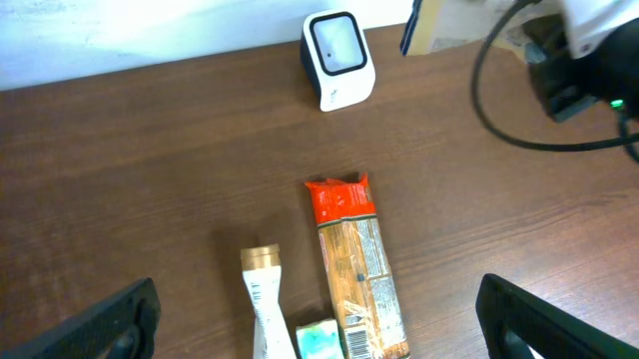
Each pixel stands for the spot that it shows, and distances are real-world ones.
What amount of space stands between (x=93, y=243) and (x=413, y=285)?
1.425 feet

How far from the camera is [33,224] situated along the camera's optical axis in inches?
16.14

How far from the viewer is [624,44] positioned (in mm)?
212

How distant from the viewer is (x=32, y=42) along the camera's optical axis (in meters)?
0.41

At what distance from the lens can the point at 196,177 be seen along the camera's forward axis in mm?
459

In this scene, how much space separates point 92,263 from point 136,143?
0.17 meters

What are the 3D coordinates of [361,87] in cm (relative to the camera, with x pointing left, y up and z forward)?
(-6.2, 14.2, 49.3)

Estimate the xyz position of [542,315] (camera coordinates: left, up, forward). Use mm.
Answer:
(-48, -29, 69)

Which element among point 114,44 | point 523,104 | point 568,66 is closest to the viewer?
point 568,66

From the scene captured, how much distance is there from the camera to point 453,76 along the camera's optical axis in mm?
583

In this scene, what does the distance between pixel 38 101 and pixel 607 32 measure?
2.106 feet

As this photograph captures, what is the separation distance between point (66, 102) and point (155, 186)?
0.605ft

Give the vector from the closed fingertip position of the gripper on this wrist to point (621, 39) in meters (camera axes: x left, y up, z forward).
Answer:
(-0.200, 0.127, 0.118)

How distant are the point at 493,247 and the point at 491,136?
19.3 cm

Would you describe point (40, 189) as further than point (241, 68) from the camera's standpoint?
No

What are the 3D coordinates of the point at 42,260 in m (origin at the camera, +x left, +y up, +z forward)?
(0.348, -0.101, 0.400)

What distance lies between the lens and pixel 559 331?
64 millimetres

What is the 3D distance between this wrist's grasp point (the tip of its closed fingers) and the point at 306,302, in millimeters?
362

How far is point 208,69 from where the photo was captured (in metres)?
0.51

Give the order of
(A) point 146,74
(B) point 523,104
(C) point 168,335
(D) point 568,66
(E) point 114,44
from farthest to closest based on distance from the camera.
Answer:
(B) point 523,104 → (A) point 146,74 → (E) point 114,44 → (C) point 168,335 → (D) point 568,66

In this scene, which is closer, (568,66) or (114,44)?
(568,66)

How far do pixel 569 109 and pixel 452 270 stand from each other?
29.2cm

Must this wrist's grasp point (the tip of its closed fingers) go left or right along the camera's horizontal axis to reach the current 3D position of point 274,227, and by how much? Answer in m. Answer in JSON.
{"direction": "left", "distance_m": 0.065}

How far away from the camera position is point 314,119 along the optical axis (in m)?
0.51

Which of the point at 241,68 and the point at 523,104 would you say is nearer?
the point at 241,68

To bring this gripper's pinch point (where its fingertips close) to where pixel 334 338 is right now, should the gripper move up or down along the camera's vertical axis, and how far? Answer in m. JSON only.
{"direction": "down", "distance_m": 0.161}

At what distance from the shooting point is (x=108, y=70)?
484mm
